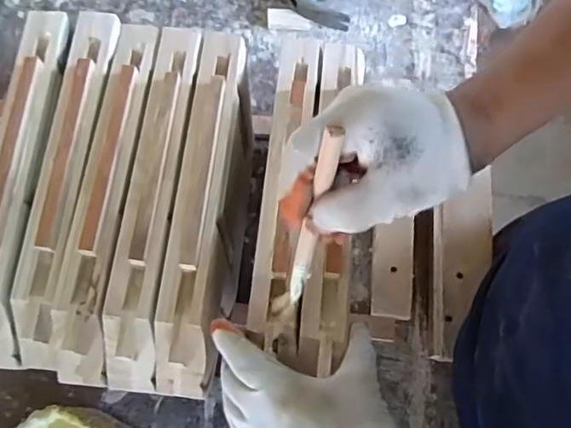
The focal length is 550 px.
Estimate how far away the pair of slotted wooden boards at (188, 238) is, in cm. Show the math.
Opposite edges: (210, 31), (152, 393)
Real size ≈ 31.7 cm
Size in the image = √((210 − 152)² + (393 − 31)²) = 367 px
Distance = focal length × real size ÷ size in the image = 550 × 31.7 ÷ 367 = 47.5 cm
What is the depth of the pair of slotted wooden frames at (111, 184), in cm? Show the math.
Opposite edges: (127, 25), (74, 384)
Real size ≈ 31.2 cm
Size in the image = √((127 − 74)² + (384 − 25)²) = 363 px
Distance = focal length × real size ÷ size in the image = 550 × 31.2 ÷ 363 = 47.3 cm
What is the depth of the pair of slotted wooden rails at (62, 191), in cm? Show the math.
Opposite edges: (97, 12), (22, 363)
Real size ≈ 31.5 cm
Size in the image = √((97 − 22)² + (363 − 12)²) = 359 px
Distance = focal length × real size ÷ size in the image = 550 × 31.5 ÷ 359 = 48.3 cm
